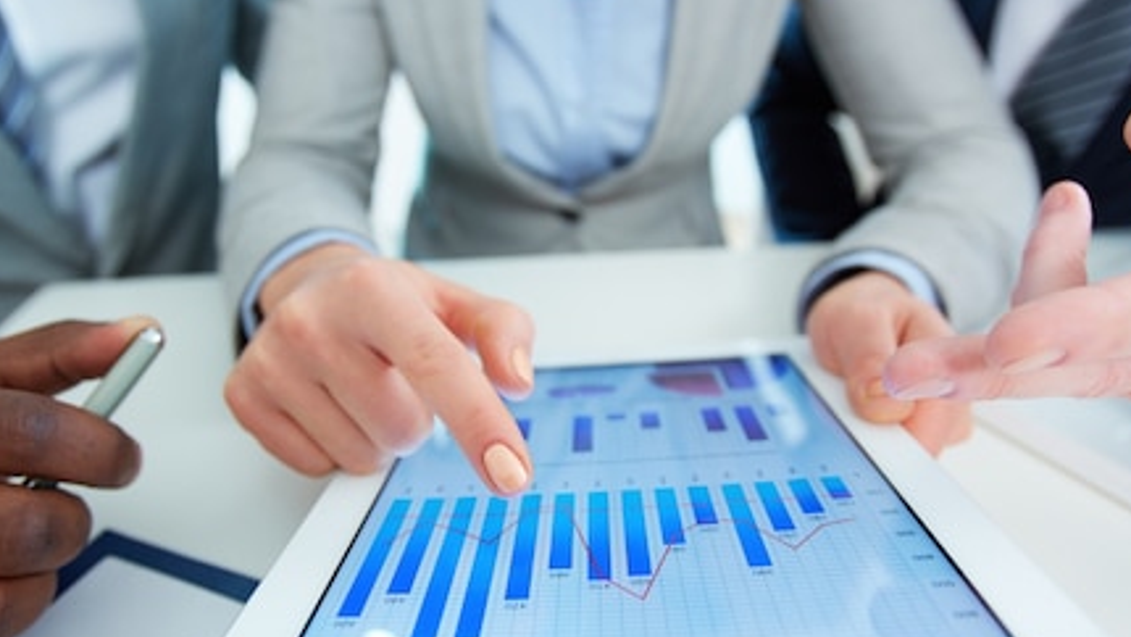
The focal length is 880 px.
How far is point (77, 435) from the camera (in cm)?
22.9
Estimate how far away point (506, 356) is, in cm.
25.0
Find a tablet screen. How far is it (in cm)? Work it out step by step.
Location: (645, 559)
Edges: (330, 585), (935, 543)
Size in pixels = sqrt((935 - 330)^2 + (585 - 543)^2) = 606 px
Real size ≈ 14.9 cm
Depth = focal length * real size / size in pixels = 880 * 14.9 / 606 = 21.6 cm
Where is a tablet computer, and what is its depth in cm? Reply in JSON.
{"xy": [658, 619], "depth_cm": 20.1}
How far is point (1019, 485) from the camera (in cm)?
28.0
